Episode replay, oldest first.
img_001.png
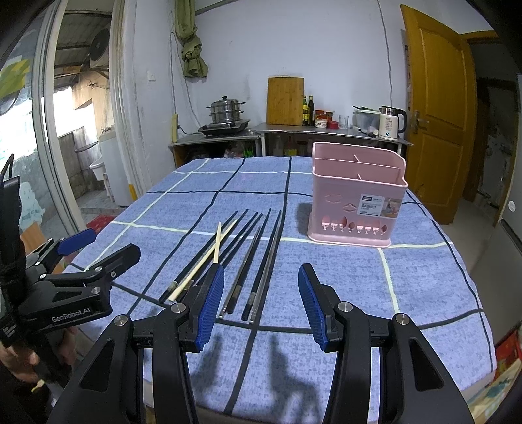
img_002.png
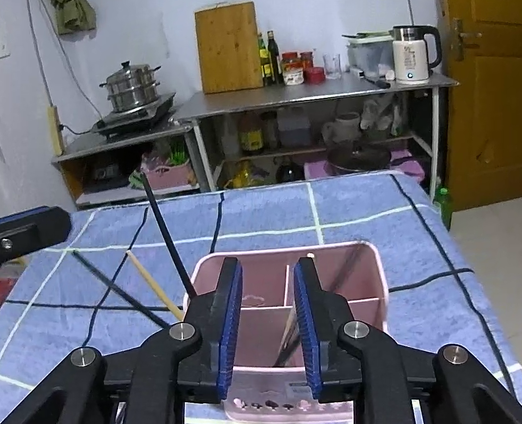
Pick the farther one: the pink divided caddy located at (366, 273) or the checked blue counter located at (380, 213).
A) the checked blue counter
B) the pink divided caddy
A
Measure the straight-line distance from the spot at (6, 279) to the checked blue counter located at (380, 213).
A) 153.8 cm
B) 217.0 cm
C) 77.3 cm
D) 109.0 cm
B
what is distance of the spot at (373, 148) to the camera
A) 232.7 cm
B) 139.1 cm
B
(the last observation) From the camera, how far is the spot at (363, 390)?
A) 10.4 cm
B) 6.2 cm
B
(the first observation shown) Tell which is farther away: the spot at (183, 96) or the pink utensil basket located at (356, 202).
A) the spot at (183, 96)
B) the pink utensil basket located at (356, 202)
A
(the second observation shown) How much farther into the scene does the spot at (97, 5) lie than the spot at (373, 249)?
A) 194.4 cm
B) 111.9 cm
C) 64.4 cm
B
